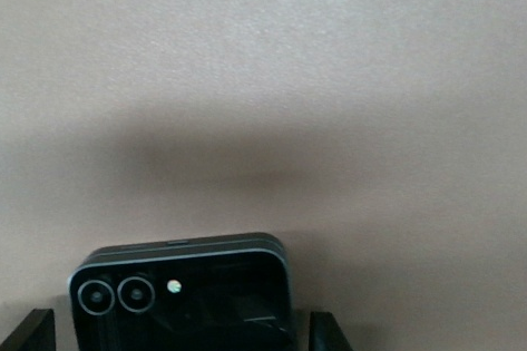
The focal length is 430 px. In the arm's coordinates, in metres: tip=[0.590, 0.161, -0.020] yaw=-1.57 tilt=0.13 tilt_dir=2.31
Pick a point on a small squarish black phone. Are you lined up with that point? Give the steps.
Small squarish black phone: at (183, 331)
Spot straight below the gripper: (183, 320)
Offset right in the picture ≈ 0.004 m
Offset up in the picture ≈ 0.011 m, after correcting for the viewing angle (in raw pixels, the point is below the landing spot)
Picture right, in the arm's axes = (cos(yaw), sin(yaw)) = (cos(-1.57), sin(-1.57)) = (0.001, -1.000)
Picture up, in the arm's axes = (-sin(yaw), cos(yaw)) = (1.000, 0.001)
Move = offset right * picture right + offset up * picture up = 0.004 * (0.001, -1.000) + 0.011 * (1.000, 0.001) = (0.011, -0.004) m
Goal = tip + move = (0.590, 0.161) + (0.011, -0.004) = (0.601, 0.157) m
Distance to move = sqrt(0.011^2 + (-0.004)^2) = 0.012 m
Lined up (within 0.02 m)? 0.012 < 0.02, so yes
